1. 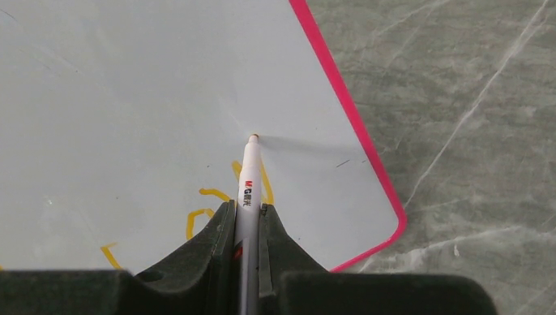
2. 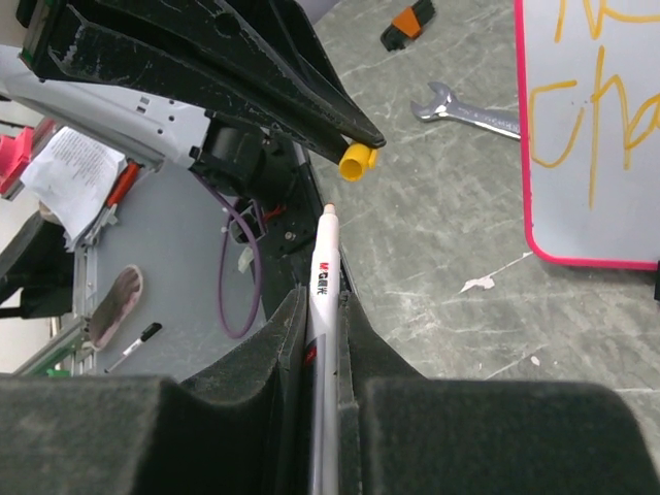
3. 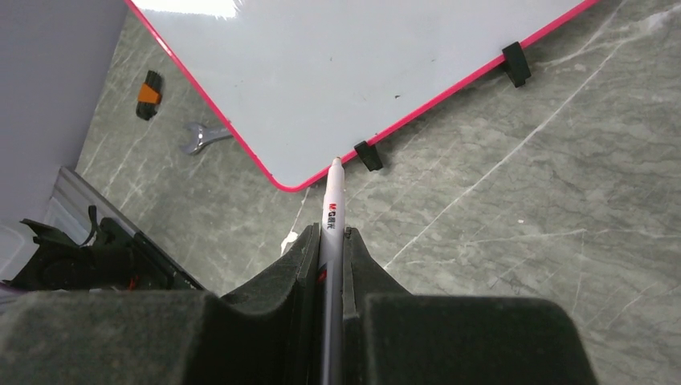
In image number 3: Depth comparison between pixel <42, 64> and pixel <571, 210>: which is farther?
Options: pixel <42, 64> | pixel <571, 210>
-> pixel <42, 64>
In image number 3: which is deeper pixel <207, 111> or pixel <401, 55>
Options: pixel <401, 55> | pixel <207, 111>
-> pixel <207, 111>
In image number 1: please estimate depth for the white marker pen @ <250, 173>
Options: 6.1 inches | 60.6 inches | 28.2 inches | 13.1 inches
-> 6.1 inches
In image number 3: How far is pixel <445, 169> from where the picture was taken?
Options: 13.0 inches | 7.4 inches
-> 13.0 inches
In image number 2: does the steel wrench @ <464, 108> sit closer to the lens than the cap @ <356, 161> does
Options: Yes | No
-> No
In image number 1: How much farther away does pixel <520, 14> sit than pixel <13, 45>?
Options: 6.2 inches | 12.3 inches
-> 6.2 inches
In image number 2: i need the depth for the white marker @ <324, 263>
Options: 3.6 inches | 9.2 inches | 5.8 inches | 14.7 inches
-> 5.8 inches
